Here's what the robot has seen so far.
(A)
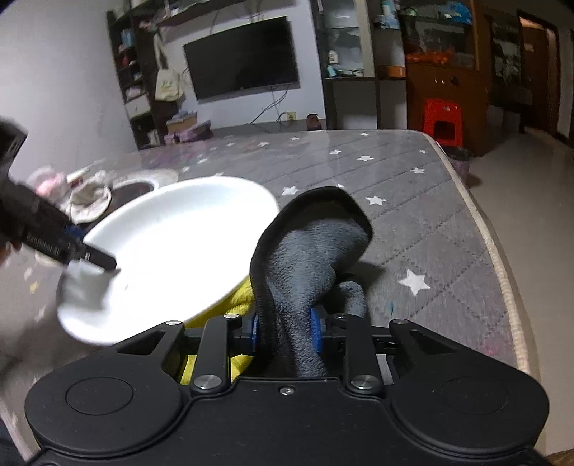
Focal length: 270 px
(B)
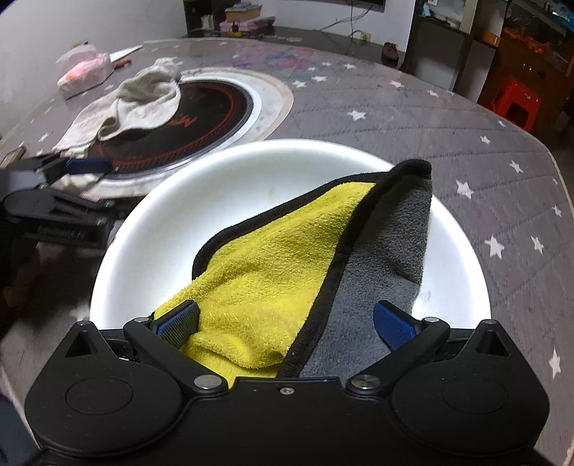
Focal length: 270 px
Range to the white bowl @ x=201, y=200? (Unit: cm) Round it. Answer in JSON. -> {"result_cm": 18}
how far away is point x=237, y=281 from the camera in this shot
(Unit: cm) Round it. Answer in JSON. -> {"result_cm": 14}
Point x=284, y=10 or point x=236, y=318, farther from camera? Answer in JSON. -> {"result": "point x=284, y=10"}
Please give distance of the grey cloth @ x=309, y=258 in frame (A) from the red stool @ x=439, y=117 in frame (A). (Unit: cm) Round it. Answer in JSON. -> {"result_cm": 205}
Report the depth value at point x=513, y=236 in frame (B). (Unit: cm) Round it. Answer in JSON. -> {"result_cm": 19}
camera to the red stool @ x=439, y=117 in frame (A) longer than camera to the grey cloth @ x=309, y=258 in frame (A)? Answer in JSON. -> {"result": true}
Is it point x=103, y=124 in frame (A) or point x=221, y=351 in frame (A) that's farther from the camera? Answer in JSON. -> {"result": "point x=103, y=124 in frame (A)"}
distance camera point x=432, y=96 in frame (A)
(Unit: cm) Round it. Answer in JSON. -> {"result_cm": 174}
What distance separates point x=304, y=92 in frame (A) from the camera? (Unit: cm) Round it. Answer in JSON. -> {"result_cm": 208}
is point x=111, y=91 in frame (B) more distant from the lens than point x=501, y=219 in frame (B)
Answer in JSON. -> {"result": true}
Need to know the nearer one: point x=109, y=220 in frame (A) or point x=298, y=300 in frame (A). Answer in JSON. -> {"result": "point x=298, y=300 in frame (A)"}
